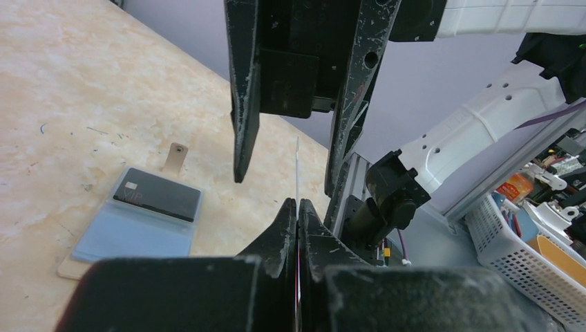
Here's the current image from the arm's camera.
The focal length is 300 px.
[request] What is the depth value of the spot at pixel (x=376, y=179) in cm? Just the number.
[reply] 44.4
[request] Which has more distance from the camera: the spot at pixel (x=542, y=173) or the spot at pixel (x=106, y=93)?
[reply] spot at pixel (x=542, y=173)
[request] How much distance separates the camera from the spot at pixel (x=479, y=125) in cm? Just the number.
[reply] 37.6
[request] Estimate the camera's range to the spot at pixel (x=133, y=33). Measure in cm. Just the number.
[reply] 63.8
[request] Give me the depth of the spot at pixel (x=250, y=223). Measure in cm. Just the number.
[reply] 40.7
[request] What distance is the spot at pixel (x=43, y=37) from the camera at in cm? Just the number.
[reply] 46.8
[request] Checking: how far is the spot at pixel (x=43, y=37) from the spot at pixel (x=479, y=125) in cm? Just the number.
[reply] 65.9
